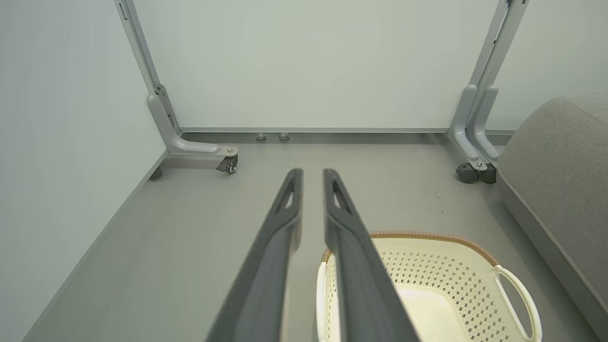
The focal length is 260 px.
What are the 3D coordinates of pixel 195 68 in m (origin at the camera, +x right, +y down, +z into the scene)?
(-0.321, -0.305, 0.743)

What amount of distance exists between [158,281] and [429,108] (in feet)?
2.95

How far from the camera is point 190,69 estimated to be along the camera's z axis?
74.3cm

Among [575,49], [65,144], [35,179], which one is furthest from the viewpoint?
[575,49]

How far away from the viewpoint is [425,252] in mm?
475

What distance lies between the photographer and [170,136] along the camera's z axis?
0.75 m

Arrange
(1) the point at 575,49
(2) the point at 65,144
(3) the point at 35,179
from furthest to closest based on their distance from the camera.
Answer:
(1) the point at 575,49, (2) the point at 65,144, (3) the point at 35,179

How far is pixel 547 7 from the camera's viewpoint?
61.9cm

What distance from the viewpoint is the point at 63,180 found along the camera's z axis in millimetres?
454

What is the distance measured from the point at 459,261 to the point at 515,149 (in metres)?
0.34

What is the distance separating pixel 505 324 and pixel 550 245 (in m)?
0.25

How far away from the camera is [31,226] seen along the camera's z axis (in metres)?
0.40

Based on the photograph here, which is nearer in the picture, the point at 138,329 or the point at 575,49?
the point at 138,329

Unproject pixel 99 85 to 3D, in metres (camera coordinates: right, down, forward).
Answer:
(-0.428, -0.179, 0.515)

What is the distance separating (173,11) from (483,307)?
947 millimetres

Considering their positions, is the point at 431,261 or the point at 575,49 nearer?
the point at 431,261

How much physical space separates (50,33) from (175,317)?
1.856 feet

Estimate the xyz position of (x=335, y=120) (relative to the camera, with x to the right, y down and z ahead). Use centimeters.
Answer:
(10.9, -17.3, 85.2)

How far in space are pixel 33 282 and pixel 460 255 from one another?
740 millimetres

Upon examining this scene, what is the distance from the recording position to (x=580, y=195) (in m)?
0.43

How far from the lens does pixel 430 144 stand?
0.92m

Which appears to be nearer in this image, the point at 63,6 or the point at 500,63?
the point at 63,6

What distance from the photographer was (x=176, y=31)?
0.68 meters
